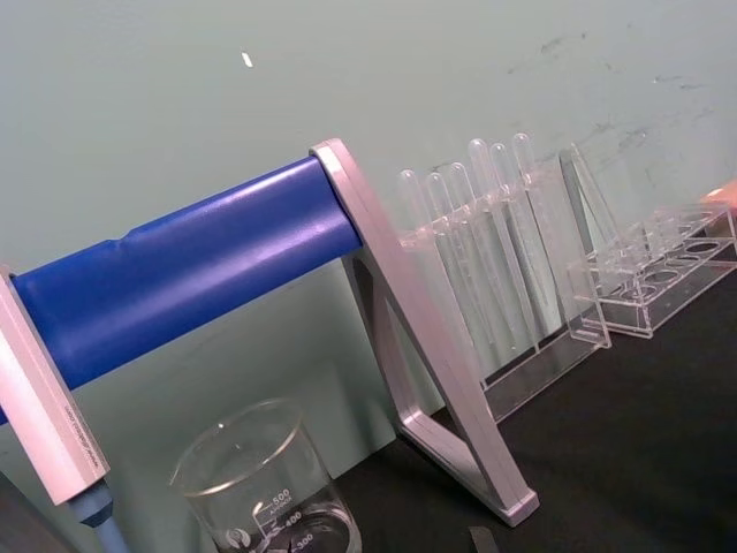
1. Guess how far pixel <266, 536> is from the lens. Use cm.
29.9cm.
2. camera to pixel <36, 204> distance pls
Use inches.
15.8in.
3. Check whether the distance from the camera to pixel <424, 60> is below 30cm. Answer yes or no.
No.
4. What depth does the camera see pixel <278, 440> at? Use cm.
34.6cm.
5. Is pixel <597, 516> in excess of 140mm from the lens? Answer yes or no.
Yes.
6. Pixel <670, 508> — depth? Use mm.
330mm.
